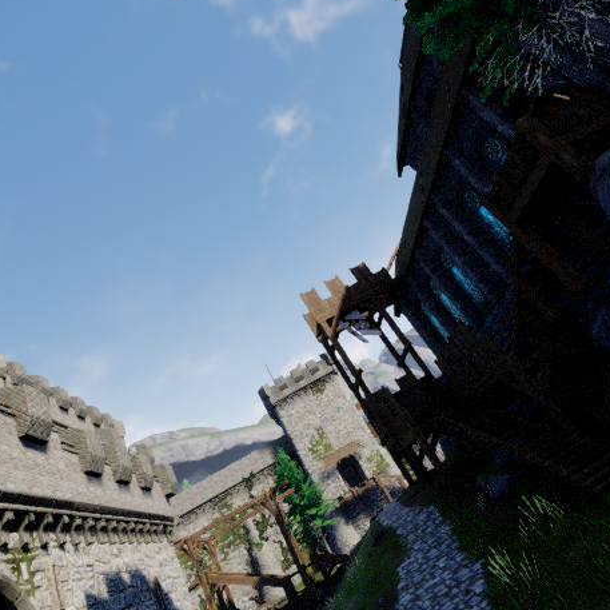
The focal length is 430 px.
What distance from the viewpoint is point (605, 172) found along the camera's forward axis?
8.56 m

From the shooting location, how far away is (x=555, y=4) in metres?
9.42

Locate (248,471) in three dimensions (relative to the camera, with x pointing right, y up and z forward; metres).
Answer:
(-7.61, -22.43, 58.42)

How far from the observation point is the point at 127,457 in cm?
2141

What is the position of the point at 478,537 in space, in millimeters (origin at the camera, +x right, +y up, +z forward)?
(5370, -7173, 13681)

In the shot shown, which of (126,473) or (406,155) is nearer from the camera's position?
(126,473)

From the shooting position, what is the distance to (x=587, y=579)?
333 inches

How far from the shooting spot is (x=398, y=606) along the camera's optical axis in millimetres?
13073

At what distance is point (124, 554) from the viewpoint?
1879 centimetres

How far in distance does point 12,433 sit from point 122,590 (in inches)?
323

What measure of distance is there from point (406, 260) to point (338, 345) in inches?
288

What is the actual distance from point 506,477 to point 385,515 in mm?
10032

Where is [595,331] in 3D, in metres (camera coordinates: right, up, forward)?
(9.28, -0.82, 13.94)

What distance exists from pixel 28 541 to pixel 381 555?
13083 mm

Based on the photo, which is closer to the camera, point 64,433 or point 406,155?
point 64,433

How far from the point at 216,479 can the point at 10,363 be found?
34663mm

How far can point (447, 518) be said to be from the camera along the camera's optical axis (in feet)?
56.1

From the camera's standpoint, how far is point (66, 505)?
15.1 meters

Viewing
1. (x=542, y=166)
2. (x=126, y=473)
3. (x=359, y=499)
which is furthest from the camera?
(x=359, y=499)

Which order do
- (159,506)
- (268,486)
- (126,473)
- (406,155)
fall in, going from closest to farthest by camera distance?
(126,473) → (159,506) → (406,155) → (268,486)

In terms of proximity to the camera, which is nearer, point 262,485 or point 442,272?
point 442,272

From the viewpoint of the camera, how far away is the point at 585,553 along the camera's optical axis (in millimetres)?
9643

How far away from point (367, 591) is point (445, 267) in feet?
54.2
